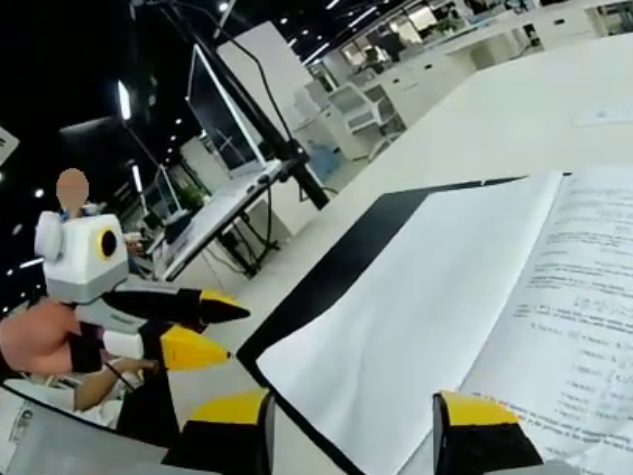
> How far off is pixel (x=484, y=220) from whoever took this picture, in inches? Round it. Spell it out.
eleven inches
> Which of these is closer to the viewer: pixel (x=510, y=281) or pixel (x=379, y=349)?
pixel (x=510, y=281)
> depth check: pixel (x=594, y=340) vs pixel (x=480, y=341), which is farther
pixel (x=480, y=341)
> does pixel (x=379, y=186) exceed 10 inches in distance from the camera
Answer yes or no.
yes
> What distance is pixel (x=311, y=109) from the camera at, in inches? Round it. Spell it out.
one hundred forty-nine inches
> how far pixel (x=510, y=281) from pixel (x=311, y=109)
In inches, please. Round it. Spell it out.
one hundred fifty-four inches
